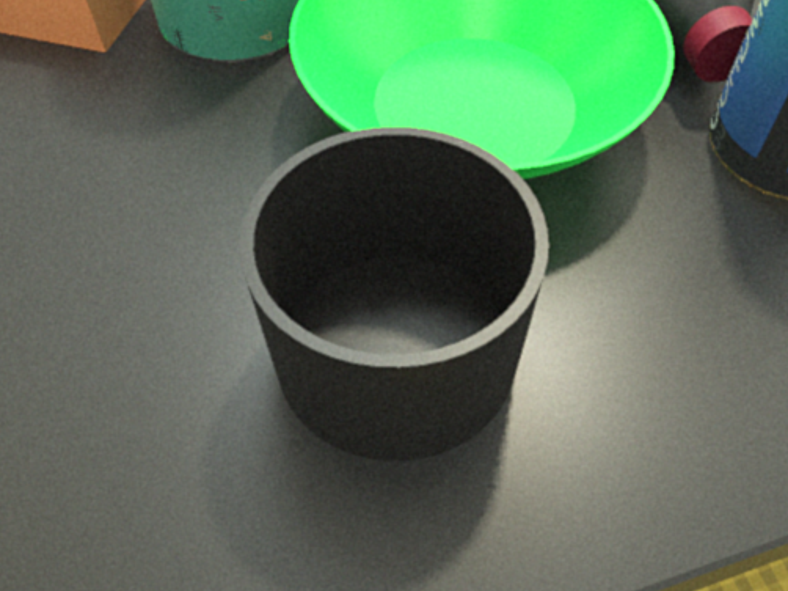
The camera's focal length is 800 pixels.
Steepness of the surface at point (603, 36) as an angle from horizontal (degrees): 49
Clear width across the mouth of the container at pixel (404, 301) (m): 0.082
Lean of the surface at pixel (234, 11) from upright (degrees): 0
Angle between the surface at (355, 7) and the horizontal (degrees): 51
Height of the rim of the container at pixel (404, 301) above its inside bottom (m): 0.062
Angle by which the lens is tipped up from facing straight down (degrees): 35
